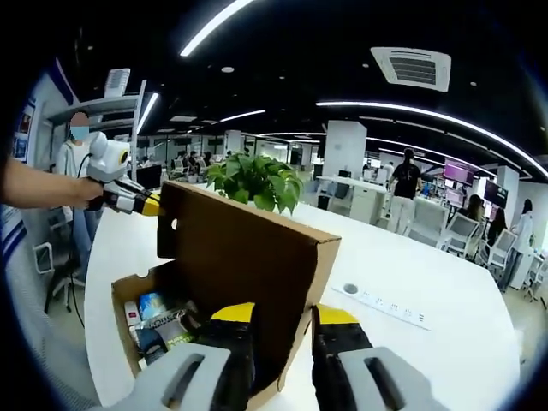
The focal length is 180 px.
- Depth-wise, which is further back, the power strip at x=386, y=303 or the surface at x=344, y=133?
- The surface at x=344, y=133
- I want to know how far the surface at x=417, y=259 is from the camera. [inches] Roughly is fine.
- About 22 inches
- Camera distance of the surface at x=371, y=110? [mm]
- About 3729 millimetres
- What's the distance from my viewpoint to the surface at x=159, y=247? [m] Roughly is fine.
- About 0.28 metres
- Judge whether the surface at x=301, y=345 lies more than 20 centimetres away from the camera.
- Yes
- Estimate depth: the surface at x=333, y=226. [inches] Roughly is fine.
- About 33 inches
